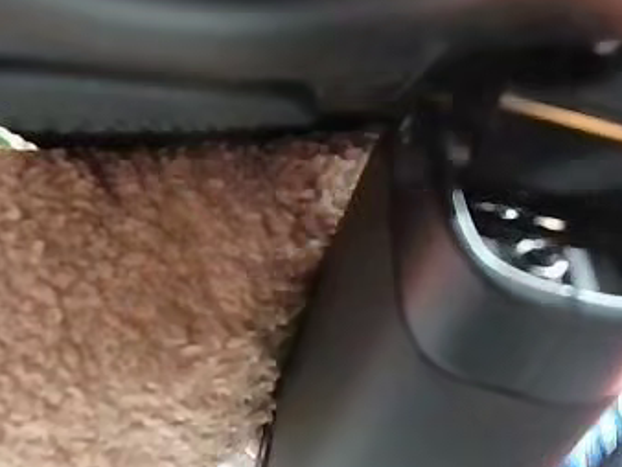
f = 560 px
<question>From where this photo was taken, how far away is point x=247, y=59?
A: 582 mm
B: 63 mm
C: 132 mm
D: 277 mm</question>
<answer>B: 63 mm</answer>
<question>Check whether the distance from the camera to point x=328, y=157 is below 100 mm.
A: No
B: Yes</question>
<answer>B: Yes</answer>
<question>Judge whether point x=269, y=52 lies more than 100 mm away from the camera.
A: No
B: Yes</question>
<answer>A: No</answer>
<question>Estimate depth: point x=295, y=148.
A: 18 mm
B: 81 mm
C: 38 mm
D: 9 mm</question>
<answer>B: 81 mm</answer>
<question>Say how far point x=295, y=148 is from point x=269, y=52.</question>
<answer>20 mm</answer>
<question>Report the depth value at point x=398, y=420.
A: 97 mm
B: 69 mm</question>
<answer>B: 69 mm</answer>
